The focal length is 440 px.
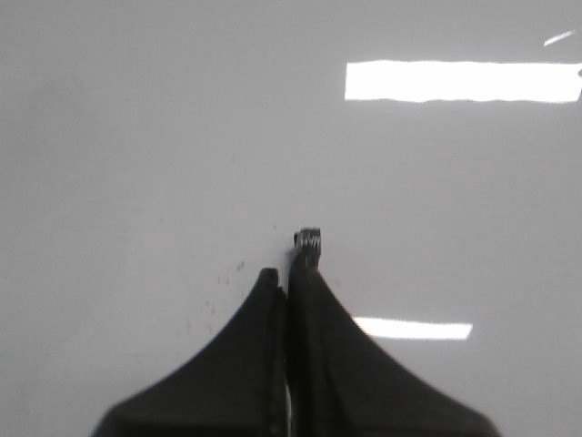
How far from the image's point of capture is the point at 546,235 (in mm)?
352

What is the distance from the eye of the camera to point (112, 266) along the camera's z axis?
34.6 cm

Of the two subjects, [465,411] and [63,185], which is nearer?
[465,411]

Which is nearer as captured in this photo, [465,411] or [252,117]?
[465,411]

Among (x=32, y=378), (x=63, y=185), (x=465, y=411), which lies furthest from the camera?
(x=63, y=185)

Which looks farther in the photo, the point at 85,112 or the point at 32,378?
the point at 85,112

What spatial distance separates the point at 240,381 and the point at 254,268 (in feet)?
0.916

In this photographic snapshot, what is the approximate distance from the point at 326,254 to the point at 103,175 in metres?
0.194

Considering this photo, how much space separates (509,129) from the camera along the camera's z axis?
37.6 cm

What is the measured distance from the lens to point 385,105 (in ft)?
1.263

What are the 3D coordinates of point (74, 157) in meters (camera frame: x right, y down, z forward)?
(-0.182, -0.034, 0.376)

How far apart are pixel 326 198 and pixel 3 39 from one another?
13.15 inches

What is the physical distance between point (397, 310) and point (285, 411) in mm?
276

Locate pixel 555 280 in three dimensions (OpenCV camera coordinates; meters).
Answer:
(0.201, 0.063, 0.343)

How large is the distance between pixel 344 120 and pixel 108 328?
0.811 ft

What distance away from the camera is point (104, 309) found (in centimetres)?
33.6

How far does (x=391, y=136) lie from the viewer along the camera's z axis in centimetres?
37.6

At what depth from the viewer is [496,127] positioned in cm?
37.7

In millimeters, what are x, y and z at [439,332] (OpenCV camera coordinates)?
(109, 99, 331)

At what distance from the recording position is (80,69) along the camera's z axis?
40.2 cm

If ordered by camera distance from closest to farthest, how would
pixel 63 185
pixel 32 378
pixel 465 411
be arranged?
pixel 465 411, pixel 32 378, pixel 63 185

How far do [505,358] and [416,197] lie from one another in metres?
0.133

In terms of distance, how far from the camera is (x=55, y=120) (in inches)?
15.22
